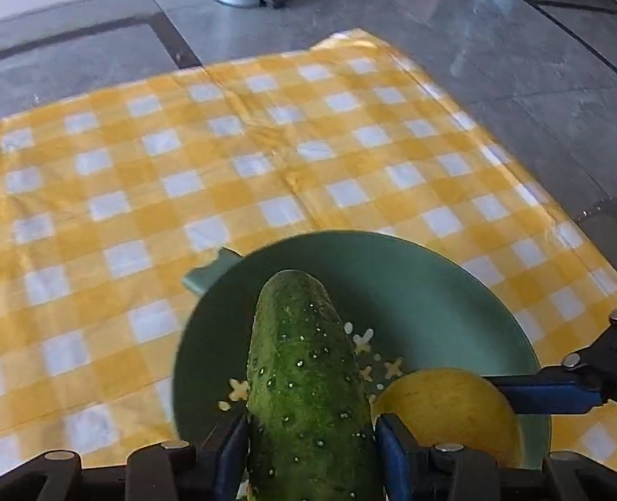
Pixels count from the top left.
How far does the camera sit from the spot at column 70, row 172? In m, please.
0.410
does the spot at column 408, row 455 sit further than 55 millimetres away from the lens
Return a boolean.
True
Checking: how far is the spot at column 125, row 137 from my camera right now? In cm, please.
44.5
